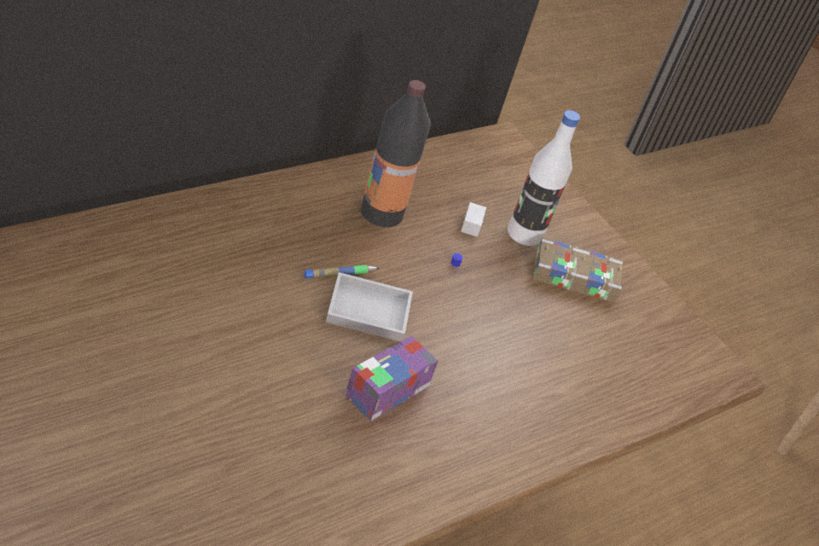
Question: Along the viewing direction, how far away is the tray at x=369, y=307?
Answer: 205 centimeters

Question: What depth would a depth sensor at the camera report for point x=624, y=66?
Answer: 411 centimeters

Question: So how far away from us is point x=439, y=134 in this picture?
Answer: 257 centimeters

Question: Point x=694, y=284 vs the bottle at x=397, y=159: is the first one nearer the camera? Yes or no?
Answer: no

Question: Checking: how far is the box at x=391, y=377 from my camera right now?
Answer: 185 centimeters

Question: Estimate how far from the lens point x=342, y=324 is.
Answer: 200 centimeters

Question: Please give distance of the tray at x=369, y=307 from the box at x=391, y=377.
Answer: 23 centimeters

